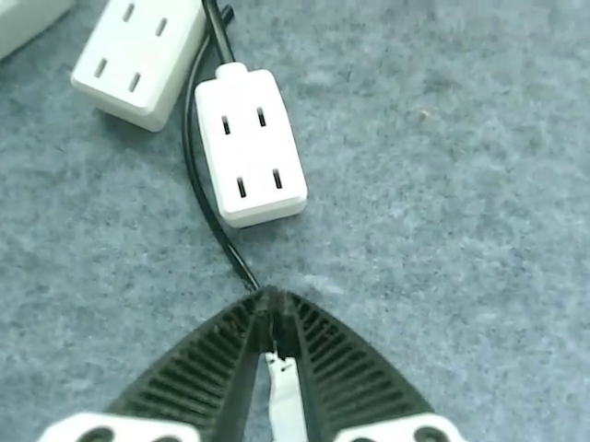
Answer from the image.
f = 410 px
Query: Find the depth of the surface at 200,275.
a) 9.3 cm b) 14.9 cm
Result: b)
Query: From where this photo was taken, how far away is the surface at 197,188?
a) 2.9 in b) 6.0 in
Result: b)
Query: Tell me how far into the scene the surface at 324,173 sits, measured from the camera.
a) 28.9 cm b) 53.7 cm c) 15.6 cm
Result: c)
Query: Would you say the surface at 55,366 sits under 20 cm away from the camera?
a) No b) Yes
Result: b)
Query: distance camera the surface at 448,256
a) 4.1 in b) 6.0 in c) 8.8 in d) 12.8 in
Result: b)
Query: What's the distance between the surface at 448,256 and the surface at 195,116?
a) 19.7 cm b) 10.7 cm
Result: b)
